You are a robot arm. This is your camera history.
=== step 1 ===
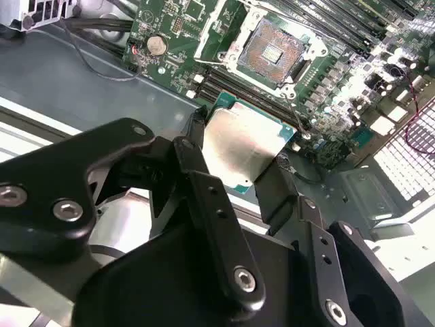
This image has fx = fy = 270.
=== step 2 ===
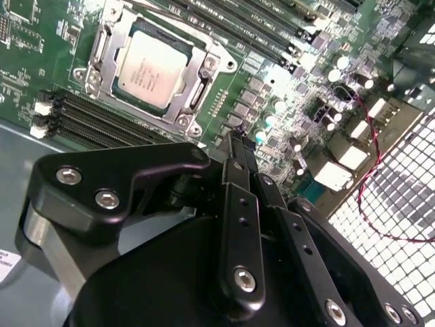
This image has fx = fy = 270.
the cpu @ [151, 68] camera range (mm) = 183
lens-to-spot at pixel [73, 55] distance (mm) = 188
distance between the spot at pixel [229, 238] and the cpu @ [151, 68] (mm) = 147
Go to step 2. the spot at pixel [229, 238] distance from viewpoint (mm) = 73
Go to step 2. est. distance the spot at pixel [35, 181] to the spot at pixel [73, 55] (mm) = 156
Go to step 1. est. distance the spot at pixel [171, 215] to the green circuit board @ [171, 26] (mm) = 244
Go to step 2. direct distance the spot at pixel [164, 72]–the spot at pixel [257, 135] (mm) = 81
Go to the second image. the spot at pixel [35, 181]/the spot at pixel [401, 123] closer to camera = spot at pixel [35, 181]
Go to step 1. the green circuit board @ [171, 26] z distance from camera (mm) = 279
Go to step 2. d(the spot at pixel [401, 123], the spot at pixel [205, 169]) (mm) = 146
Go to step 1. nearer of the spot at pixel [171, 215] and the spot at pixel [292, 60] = spot at pixel [171, 215]
